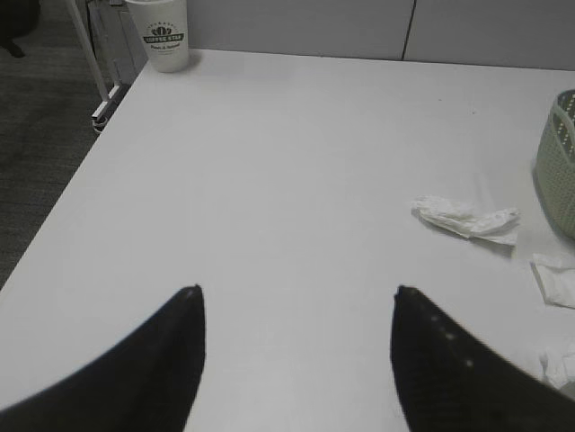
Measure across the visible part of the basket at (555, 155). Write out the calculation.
True size ≈ 12.7 cm
Opposite edges: (555, 99), (555, 223)
Apparent size = 223 - 99 = 124 px
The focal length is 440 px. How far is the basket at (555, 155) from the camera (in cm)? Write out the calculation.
Depth = focal length * true size / apparent size = 440 * 12.7 / 124 = 45.1 cm
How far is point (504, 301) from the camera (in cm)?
40.0
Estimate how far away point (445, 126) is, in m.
0.59
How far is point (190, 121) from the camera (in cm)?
57.9
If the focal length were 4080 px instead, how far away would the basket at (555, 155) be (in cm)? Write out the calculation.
Depth = focal length * true size / apparent size = 4080 * 12.7 / 124 = 417.9 cm
